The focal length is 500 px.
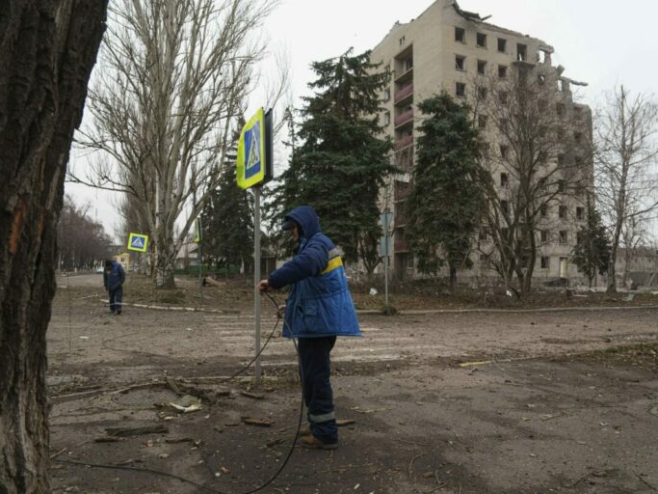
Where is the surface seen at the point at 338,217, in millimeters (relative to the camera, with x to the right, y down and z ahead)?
(500, -1497, 25323)

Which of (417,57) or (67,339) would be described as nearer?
(67,339)

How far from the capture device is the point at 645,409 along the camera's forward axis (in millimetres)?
4964

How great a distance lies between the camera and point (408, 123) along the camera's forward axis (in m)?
51.4

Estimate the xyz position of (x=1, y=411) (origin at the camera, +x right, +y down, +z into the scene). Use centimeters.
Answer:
(-131, 66, 201)

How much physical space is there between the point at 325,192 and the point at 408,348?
16852 mm

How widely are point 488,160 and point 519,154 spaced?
218 centimetres

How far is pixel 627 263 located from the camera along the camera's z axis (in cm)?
3322

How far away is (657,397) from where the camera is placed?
5425 mm

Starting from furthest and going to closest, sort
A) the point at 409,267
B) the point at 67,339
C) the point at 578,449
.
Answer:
the point at 409,267, the point at 67,339, the point at 578,449

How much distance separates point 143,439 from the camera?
3.97 meters

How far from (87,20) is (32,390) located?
1.62 meters

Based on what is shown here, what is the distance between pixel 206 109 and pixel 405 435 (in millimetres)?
19904

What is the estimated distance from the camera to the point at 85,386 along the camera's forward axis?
575 cm

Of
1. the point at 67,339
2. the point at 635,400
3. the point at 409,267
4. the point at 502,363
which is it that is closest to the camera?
the point at 635,400

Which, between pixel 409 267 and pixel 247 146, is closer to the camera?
pixel 247 146

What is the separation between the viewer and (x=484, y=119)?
910 inches

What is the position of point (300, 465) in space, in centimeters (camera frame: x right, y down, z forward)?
(-20, 155, 354)

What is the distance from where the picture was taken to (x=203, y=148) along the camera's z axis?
74.1 ft

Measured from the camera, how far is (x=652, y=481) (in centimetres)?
327

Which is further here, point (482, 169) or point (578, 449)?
point (482, 169)

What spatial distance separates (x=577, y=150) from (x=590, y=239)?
19.9 ft

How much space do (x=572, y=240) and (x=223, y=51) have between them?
20925 millimetres
